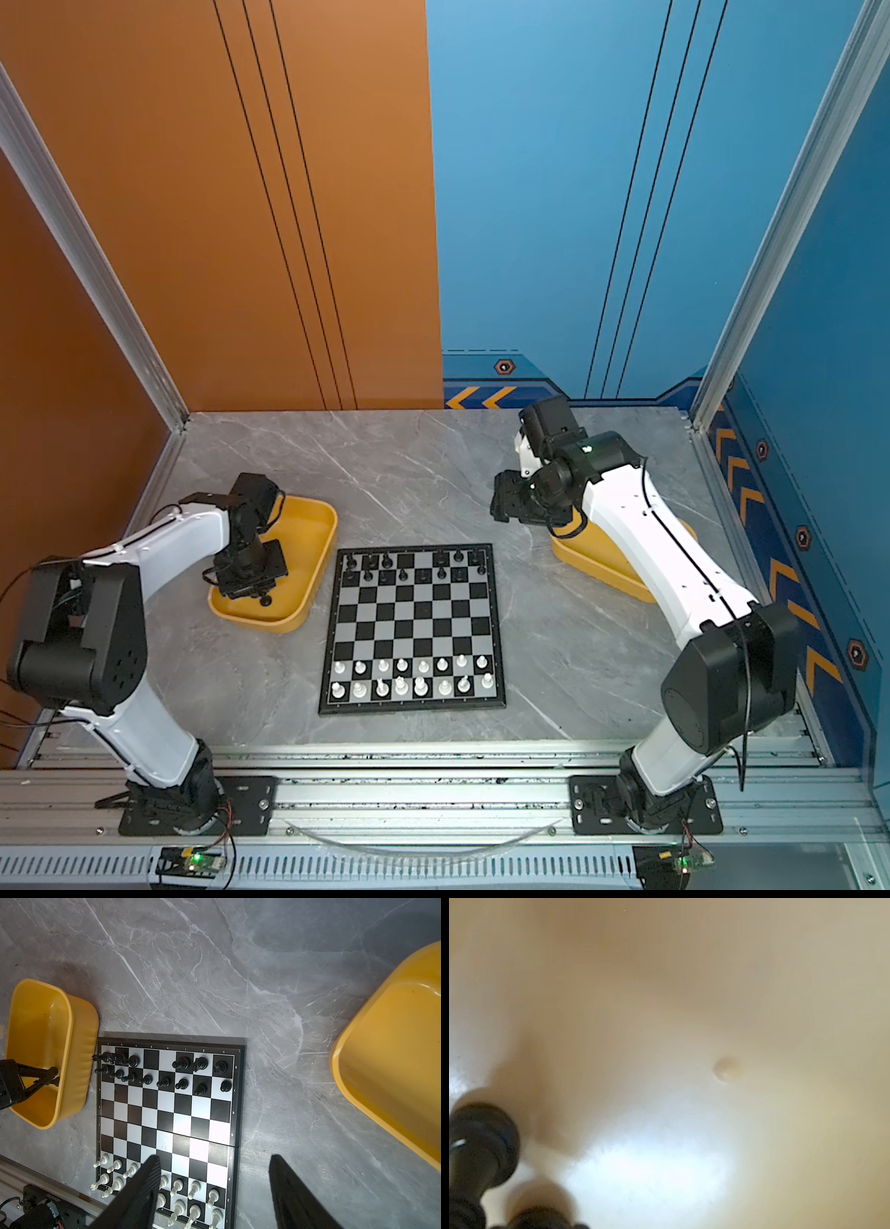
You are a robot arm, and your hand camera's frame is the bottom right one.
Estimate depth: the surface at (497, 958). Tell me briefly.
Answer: The range from the camera to the surface at (497, 958) is 8.7 centimeters.
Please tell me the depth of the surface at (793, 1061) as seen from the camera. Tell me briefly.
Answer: The surface at (793, 1061) sits 11.1 centimeters from the camera.
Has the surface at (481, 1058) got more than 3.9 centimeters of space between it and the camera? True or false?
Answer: true
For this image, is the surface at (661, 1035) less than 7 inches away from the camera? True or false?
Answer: true
